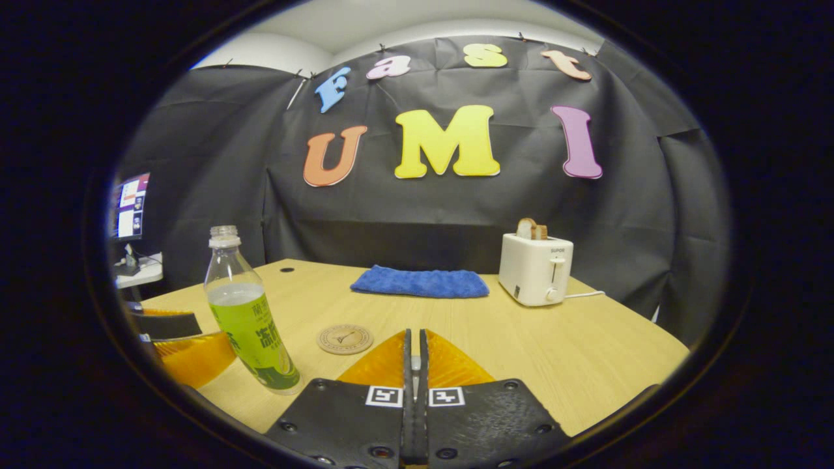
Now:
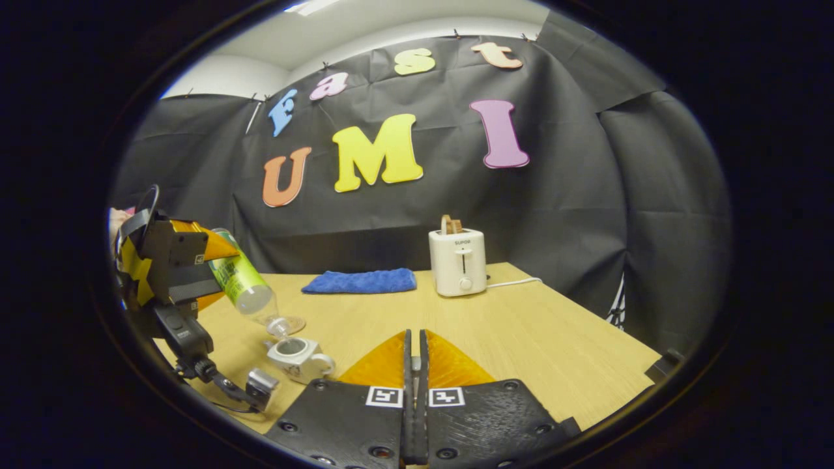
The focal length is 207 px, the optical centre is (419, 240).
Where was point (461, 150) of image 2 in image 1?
[541, 153]
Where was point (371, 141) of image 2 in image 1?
[443, 127]
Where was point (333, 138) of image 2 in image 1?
[397, 119]
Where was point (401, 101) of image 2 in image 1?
[474, 93]
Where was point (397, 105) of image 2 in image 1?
[470, 95]
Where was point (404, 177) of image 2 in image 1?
[479, 171]
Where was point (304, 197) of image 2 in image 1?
[355, 179]
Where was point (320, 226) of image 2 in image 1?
[373, 214]
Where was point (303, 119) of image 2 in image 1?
[358, 97]
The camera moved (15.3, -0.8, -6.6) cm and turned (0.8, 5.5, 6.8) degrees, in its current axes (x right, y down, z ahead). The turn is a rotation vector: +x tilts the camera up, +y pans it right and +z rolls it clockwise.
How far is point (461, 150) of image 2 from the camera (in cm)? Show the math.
Match in image 1: (541, 153)
Lens distortion: too large to triangulate
Depth: about 62.2 cm
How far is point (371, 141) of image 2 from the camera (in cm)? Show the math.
Match in image 1: (443, 127)
Lens distortion: too large to triangulate
Depth: about 70.8 cm
